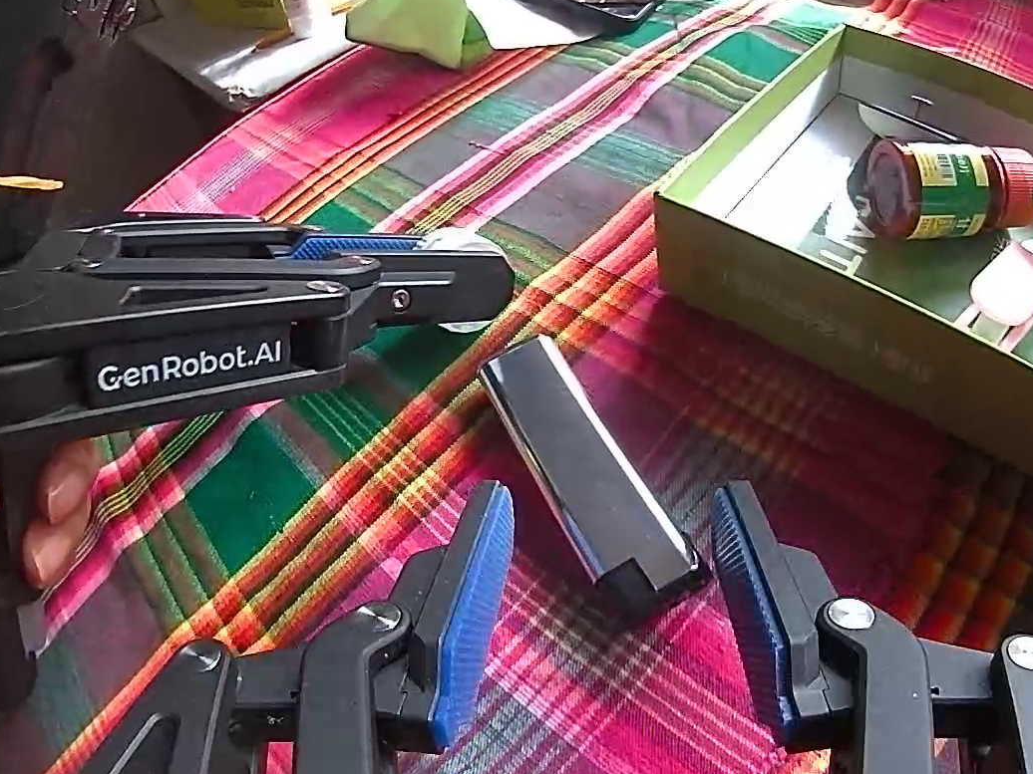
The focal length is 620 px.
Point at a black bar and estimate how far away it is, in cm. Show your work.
Pixel: (586, 474)
Edges: (549, 504), (624, 453)
Size in pixels = √((624 − 549)² + (504 − 453)²) = 91 px
Real size ≈ 2.0 cm
Depth = focal length × real size / size in pixels = 620 × 2.0 / 91 = 13.6 cm
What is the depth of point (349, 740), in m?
0.054
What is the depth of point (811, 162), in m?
0.209
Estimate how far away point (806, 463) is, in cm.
14.1
